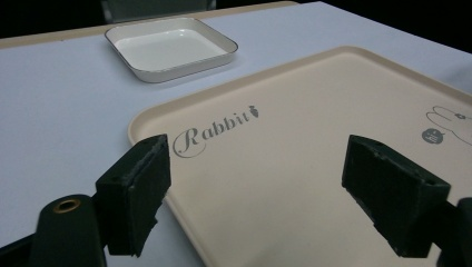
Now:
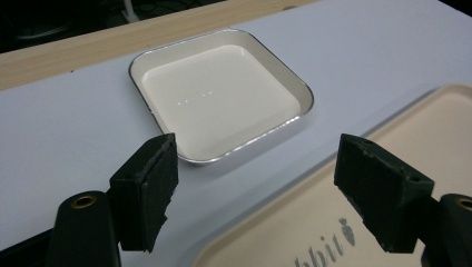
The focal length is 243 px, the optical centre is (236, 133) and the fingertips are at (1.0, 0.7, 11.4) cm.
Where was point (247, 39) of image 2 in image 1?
[194, 23]
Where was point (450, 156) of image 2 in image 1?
[337, 81]
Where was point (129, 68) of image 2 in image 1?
[105, 33]
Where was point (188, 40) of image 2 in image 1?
[150, 22]
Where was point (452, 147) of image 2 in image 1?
[340, 76]
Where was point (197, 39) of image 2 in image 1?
[157, 22]
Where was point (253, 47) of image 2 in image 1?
[198, 27]
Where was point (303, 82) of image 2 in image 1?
[230, 40]
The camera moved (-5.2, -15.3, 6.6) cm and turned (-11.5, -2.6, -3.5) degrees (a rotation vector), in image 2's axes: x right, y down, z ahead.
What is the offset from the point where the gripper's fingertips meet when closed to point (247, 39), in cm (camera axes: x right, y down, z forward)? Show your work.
In image 1: (194, 23)
Lens distortion: small
With the camera's turn undone = (194, 23) rotated by (11.5, 2.6, 3.5) degrees = (210, -44)
Shift in y = -44 − 39 = -83 px
Pixels from centre = -44 − 133 = -177 px
Depth = (focal length × move down − pixels from centre × move ahead) ÷ shift = (243 × (-15.3) − (-177) × 6.6) ÷ (-83) = (-3717.9 − (-1168.2)) ÷ (-83) = -2549.7 ÷ (-83) = 30.7 cm
Right of the camera ≈ 1.5 cm
Down from the camera ≈ -12.0 cm
Offset = (right, down, depth) − fingertips = (1.5, -12.0, 30.7) − (1.0, 0.7, 11.4) = (0.5, -12.7, 19.3) cm
Is that point where the fingertips would close? no
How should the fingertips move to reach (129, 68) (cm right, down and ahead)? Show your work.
In image 1: (105, 33)
Lens distortion: small
With the camera's turn undone = (105, 33) rotated by (11.5, 2.6, 3.5) degrees = (113, -35)
Shift in y = -35 − 68 = -103 px
Pixels from centre = -35 − 133 = -168 px
Depth = (focal length × move down − pixels from centre × move ahead) ÷ shift = (243 × (-15.3) − (-168) × 6.6) ÷ (-103) = (-3717.9 − (-1108.8)) ÷ (-103) = -2609.1 ÷ (-103) = 25.3 cm
Right of the camera = (x − centre x) × depth ÷ focal length = (129 − 236) × 25.3 ÷ 243 = -11.1 cm
Down from the camera = (y − centre y) × depth ÷ focal length = (68 − 133) × 25.3 ÷ 243 = -6.8 cm
Offset = (right, down, depth) − fingertips = (-11.1, -6.8, 25.3) − (1.0, 0.7, 11.4) = (-12.1, -7.5, 13.9) cm
Is that point where the fingertips would close? no
